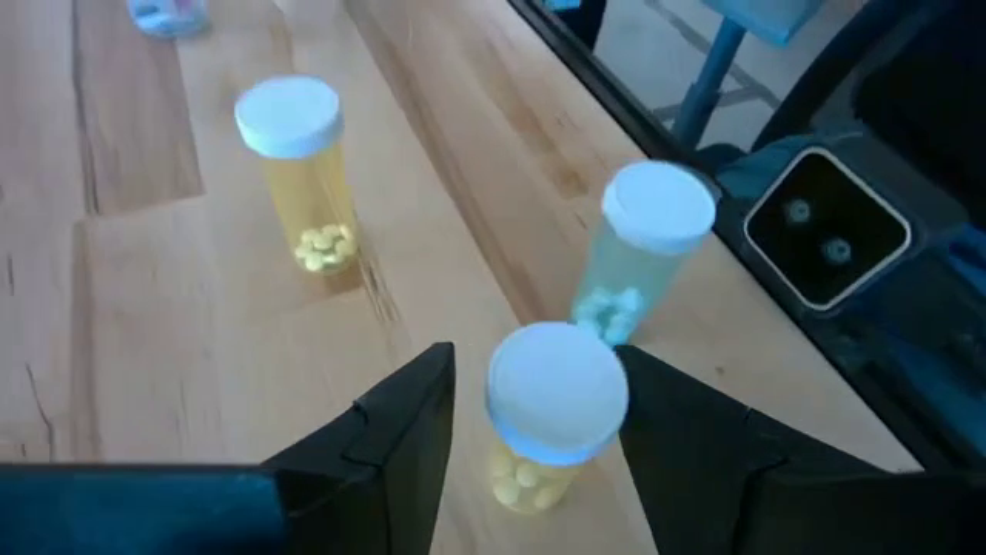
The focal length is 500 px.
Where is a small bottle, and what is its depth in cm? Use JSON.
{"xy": [288, 110], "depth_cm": 13.1}
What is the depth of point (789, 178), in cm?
16.6
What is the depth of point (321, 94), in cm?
13.5
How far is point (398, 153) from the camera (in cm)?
21.5
